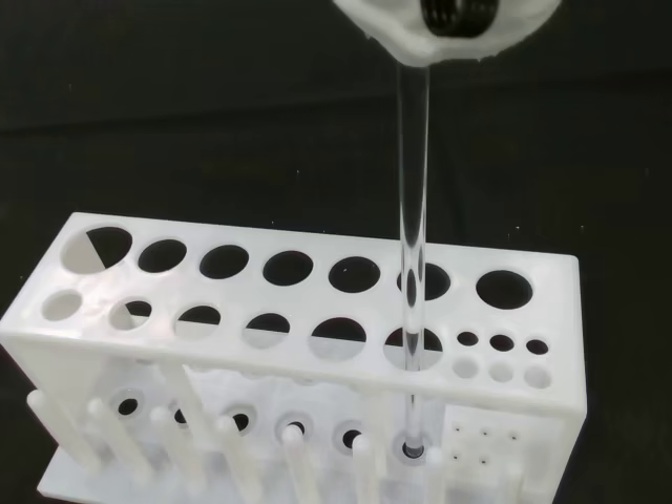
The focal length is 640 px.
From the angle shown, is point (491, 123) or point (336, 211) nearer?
point (336, 211)

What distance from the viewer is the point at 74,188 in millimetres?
456

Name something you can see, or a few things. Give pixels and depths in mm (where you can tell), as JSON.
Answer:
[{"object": "white test tube rack", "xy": [263, 314], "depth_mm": 256}, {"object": "glass rod", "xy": [413, 226]}]

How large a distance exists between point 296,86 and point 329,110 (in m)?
0.045

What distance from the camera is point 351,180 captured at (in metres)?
0.439

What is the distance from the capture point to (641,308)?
350 mm

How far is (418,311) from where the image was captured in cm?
22.4

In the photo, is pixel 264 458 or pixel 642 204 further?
pixel 642 204

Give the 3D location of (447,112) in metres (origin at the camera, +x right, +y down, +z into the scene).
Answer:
(0.081, -0.105, 0.480)

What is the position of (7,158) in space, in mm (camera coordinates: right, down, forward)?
(-248, -71, 485)

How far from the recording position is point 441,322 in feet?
0.797

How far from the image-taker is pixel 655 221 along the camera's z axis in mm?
391

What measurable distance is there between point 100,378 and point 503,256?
211mm

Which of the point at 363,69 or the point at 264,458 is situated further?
the point at 363,69

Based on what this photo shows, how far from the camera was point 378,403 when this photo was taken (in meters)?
0.244

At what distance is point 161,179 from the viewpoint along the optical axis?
455 mm

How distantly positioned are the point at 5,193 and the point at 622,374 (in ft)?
1.356

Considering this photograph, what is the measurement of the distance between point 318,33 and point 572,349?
1.394ft
